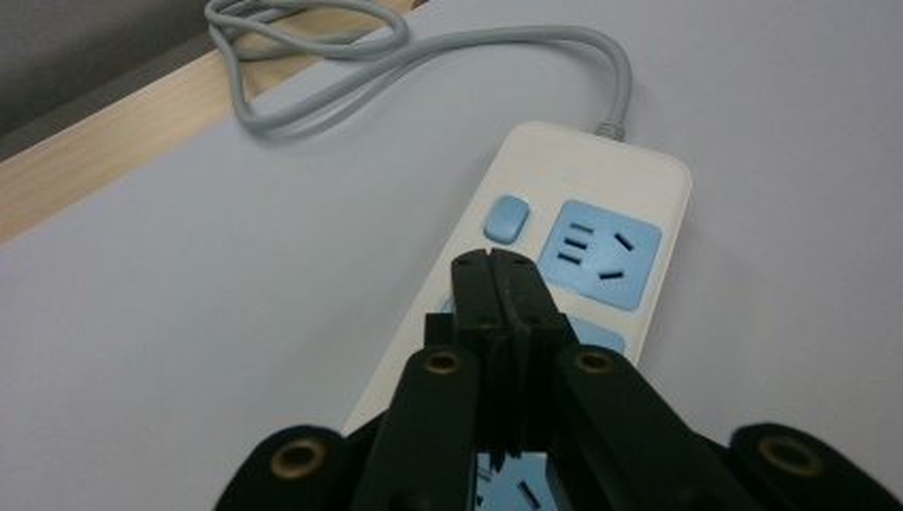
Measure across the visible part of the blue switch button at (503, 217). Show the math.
Physical size ≈ 1.2 cm
Endpoints: (490, 211), (520, 226)
Size in pixels = sqrt((520 - 490)^2 + (226 - 211)^2) = 34 px
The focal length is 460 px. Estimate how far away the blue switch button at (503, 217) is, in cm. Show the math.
Depth = focal length * physical size / size in pixels = 460 * 1.2 / 34 = 16.2 cm
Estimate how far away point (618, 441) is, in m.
0.056
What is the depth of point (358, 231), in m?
0.206
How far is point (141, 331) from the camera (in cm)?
19.3
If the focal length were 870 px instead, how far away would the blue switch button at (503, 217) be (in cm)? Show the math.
Depth = focal length * physical size / size in pixels = 870 * 1.2 / 34 = 30.7 cm
